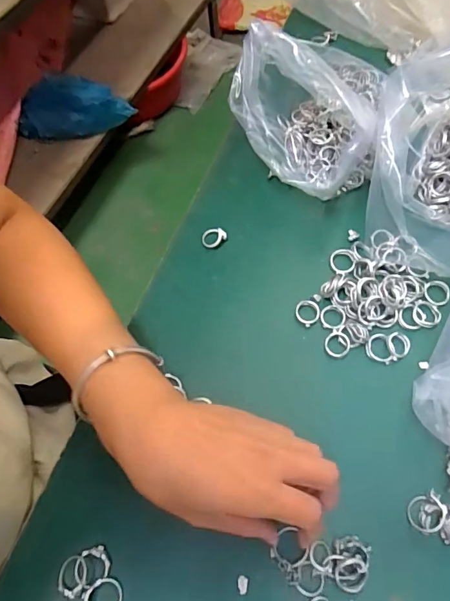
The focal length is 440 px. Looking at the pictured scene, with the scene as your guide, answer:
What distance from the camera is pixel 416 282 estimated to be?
1.192ft

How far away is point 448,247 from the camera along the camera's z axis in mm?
366

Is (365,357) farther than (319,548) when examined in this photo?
Yes

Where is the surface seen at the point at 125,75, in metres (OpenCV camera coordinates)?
(-0.328, -0.755, 1.471)

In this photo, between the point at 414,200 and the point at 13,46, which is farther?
the point at 13,46

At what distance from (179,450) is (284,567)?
112 millimetres

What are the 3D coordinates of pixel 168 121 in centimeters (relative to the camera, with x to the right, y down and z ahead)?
(-18.4, -59.5, 145.0)

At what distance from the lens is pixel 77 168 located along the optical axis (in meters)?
1.123

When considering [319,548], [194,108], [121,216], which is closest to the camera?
[319,548]

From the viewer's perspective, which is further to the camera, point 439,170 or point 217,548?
point 439,170

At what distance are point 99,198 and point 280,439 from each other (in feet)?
4.004

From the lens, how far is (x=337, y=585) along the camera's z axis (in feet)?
0.914

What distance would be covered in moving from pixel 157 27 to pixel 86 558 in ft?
4.998

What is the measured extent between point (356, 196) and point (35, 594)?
39.2cm

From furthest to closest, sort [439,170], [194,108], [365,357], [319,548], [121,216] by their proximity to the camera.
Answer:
[194,108], [121,216], [439,170], [365,357], [319,548]

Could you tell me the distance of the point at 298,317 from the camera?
36.0cm

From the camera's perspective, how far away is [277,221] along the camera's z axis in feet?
1.333

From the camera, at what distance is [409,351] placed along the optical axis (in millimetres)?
342

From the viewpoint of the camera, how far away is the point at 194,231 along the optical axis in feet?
1.298

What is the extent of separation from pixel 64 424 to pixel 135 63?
4.491 feet

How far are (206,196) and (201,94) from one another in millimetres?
1208

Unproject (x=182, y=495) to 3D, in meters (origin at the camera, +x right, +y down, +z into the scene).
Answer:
(-0.022, 0.105, 0.243)

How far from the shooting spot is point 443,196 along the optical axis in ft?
1.276
